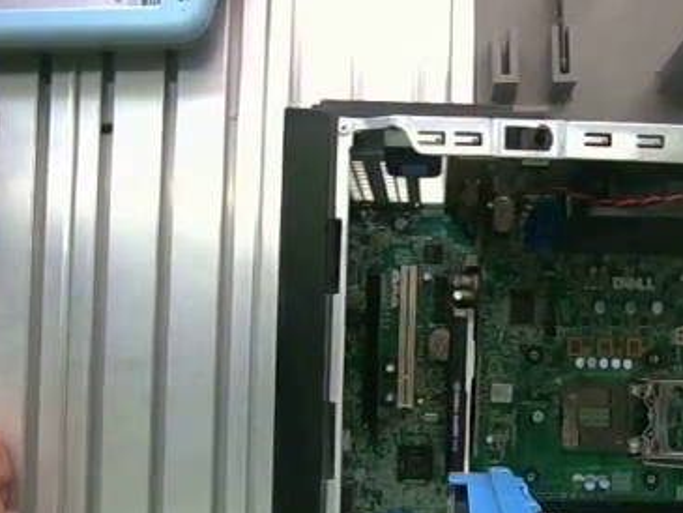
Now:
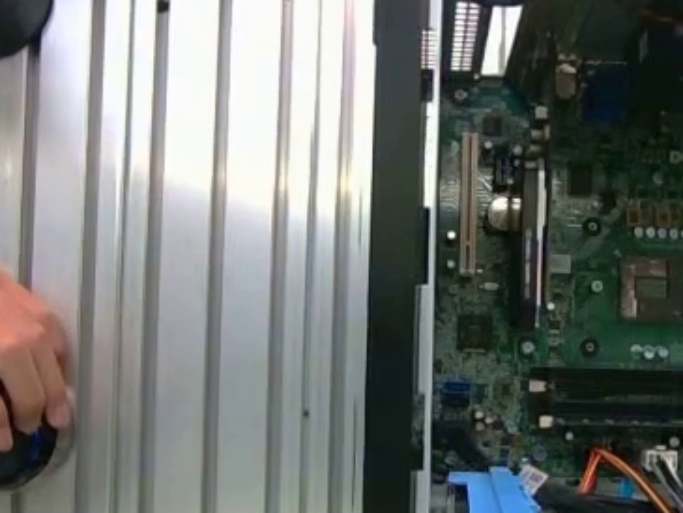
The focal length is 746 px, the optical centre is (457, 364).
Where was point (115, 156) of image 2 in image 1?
[58, 278]
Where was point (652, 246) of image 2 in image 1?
[593, 375]
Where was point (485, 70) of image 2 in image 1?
[425, 200]
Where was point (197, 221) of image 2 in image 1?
[140, 341]
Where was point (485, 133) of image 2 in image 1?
[425, 262]
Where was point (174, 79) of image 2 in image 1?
[118, 202]
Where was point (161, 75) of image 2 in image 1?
[105, 198]
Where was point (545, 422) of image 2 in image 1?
out of view
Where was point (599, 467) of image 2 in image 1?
out of view
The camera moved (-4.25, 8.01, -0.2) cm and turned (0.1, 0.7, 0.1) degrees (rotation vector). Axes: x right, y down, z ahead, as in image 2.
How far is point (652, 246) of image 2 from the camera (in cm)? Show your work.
Same point in image 1: (593, 375)
Lens distortion: small
Corrected for the turn = (593, 375) rotated by (-0.1, -0.7, -0.1) degrees = (584, 376)
Disparity in y = 376 - 246 = 130 px
Pixels from centre = 376 - 364 = 12 px
Depth = (focal length × move down - pixels from centre × move ahead) / disparity = (746 × 8.01 - 12 × (-0.2)) / 130 = (5975.46 - (-2.4)) / 130 = 5977.86 / 130 = 46.0 cm
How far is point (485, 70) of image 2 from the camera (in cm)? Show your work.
Same point in image 1: (425, 200)
Lens distortion: small
Corrected for the turn = (425, 200) rotated by (-0.1, -0.7, -0.1) degrees = (416, 201)
Disparity in y = 201 - 70 = 131 px
Pixels from centre = 201 - 364 = -163 px
Depth = (focal length × move down - pixels from centre × move ahead) / disparity = (746 × 8.01 - (-163) × (-0.2)) / 131 = (5975.46 - 32.6) / 131 = 5942.86 / 131 = 45.4 cm
